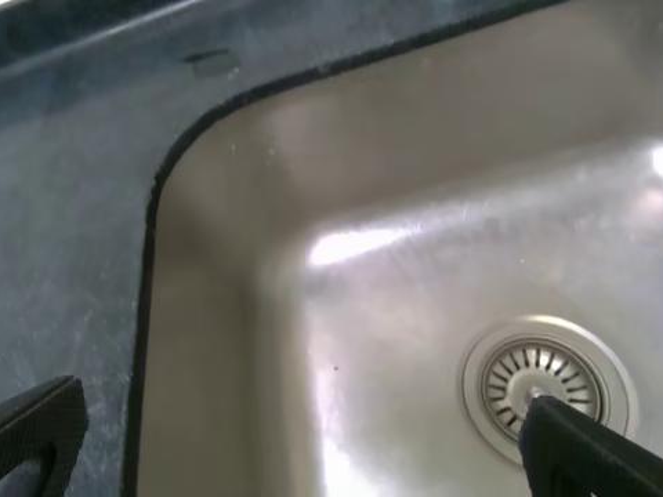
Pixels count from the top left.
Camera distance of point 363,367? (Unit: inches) roughly 15.4 inches
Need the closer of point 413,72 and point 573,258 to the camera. point 413,72
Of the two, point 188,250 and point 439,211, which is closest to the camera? point 188,250
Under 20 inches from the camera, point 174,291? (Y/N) Y
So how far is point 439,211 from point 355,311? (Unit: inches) roughly 4.9 inches
